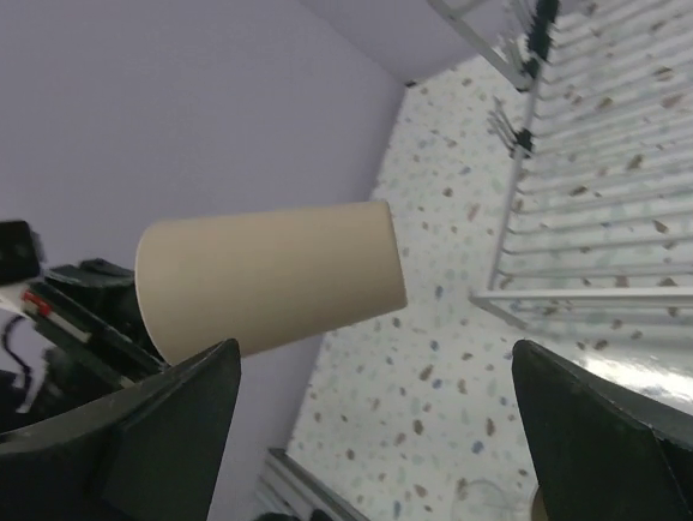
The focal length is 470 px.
**Question:** If the camera pans right, does the dish rack seen at (627, 215) leave the frame earlier or later than whatever is at the centre right now? Answer in JSON.
**Answer:** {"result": "later"}

**Question:** Does the part of the dish rack seen at (627, 215) fall inside the left half of the frame? Answer in JSON.
**Answer:** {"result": "no"}

**Question:** Which gripper side, left or right, should face the taller beige cup seen at (265, 279) for a sideways push, as the camera sees it? Answer in JSON.
**Answer:** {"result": "left"}

